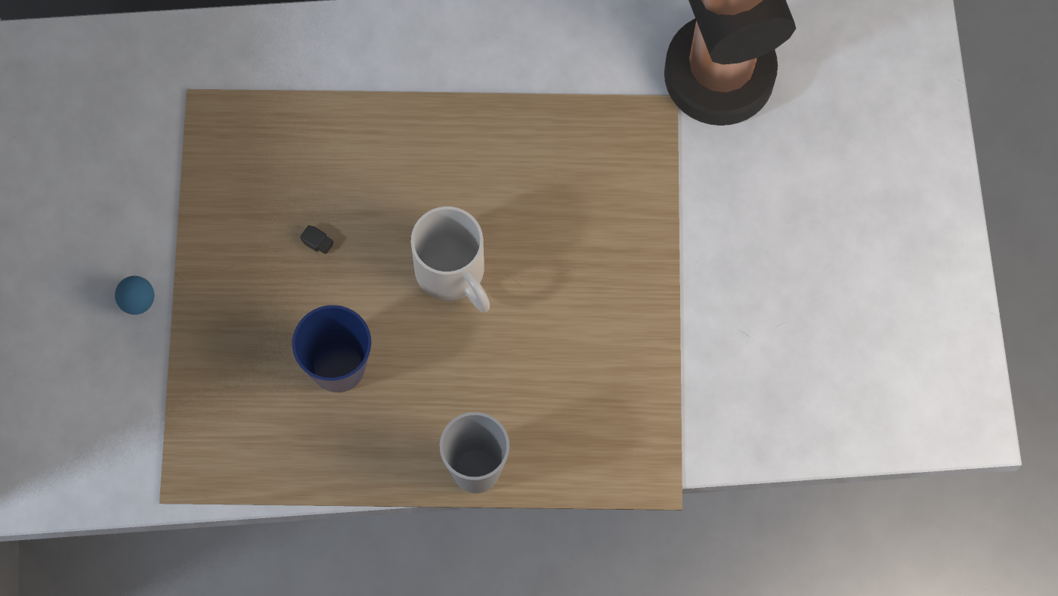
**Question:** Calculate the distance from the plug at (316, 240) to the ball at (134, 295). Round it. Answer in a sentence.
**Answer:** The segment joining the plug at (316, 240) and the ball at (134, 295) has a length of 0.2 m.

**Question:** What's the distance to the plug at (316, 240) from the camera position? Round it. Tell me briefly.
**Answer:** The plug at (316, 240) is at a depth of 2.2 m.

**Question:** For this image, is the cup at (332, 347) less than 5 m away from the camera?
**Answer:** Yes.

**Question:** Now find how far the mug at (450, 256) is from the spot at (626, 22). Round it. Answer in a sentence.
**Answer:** The distance from the spot at (626, 22) to the mug at (450, 256) is 0.3 m.

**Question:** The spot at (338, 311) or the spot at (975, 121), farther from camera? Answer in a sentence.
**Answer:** Of the spot at (338, 311) and the spot at (975, 121), the one farther from the camera is the spot at (975, 121).

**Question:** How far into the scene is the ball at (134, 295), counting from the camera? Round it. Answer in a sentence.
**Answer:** The z-distance from the camera to the ball at (134, 295) is 2.2 m.

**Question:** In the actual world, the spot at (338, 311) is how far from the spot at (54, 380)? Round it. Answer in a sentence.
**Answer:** The distance of the spot at (338, 311) from the spot at (54, 380) is about 0.3 m.

